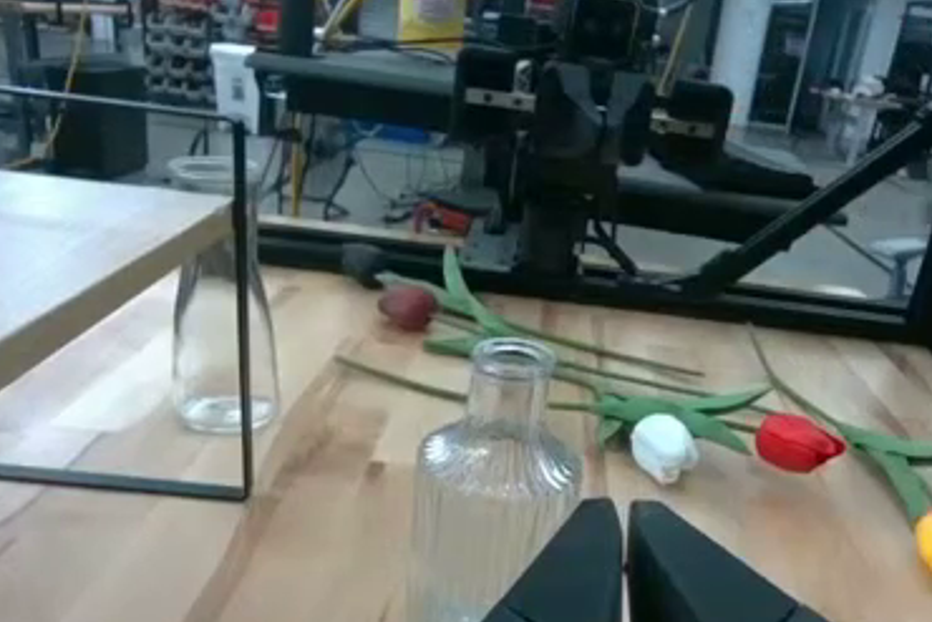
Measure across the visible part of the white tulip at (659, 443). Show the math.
Actual size ≈ 3.6 cm
Opposite edges: (639, 423), (685, 469)
Apparent size = √((685 - 639)² + (469 - 423)²) = 65 px
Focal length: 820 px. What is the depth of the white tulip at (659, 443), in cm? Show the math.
Distance = focal length · actual size / apparent size = 820 · 3.6 / 65 = 45.4 cm
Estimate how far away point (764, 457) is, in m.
0.468
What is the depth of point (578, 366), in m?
0.573
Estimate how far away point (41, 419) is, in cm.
42.1
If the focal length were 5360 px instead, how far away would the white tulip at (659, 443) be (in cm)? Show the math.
Distance = focal length · actual size / apparent size = 5360 · 3.6 / 65 = 296.9 cm
